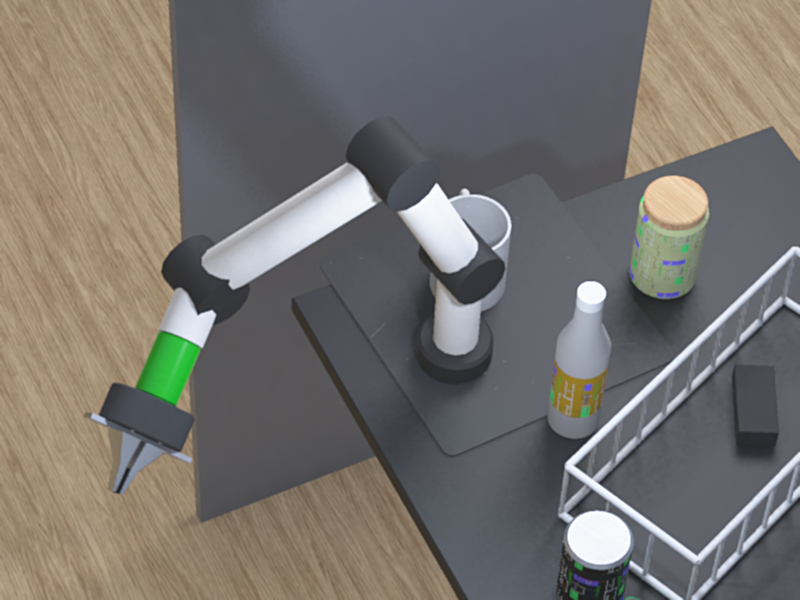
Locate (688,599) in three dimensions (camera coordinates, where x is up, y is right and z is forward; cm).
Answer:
(-32.4, 31.2, 279.8)

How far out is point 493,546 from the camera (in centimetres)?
286.2

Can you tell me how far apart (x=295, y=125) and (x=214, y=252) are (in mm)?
606

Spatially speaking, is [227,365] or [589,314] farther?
[227,365]

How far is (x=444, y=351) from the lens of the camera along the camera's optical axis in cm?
297.8

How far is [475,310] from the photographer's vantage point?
2925mm

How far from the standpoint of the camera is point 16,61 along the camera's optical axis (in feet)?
14.89

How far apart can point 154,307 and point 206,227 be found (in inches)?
31.96

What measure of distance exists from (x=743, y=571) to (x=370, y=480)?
1.24 metres

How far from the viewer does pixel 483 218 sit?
3.05 meters

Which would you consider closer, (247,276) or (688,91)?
(247,276)

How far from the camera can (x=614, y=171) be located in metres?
3.76

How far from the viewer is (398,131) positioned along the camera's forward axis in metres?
2.65

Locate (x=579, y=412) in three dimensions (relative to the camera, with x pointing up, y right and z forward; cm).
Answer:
(-12.7, 20.2, 291.3)

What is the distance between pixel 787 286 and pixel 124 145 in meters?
1.67

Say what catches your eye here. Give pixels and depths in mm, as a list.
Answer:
- bottle (580,367): 2847 mm
- jar (669,237): 2989 mm

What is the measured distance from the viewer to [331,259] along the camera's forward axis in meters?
3.10

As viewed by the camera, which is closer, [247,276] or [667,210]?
[247,276]
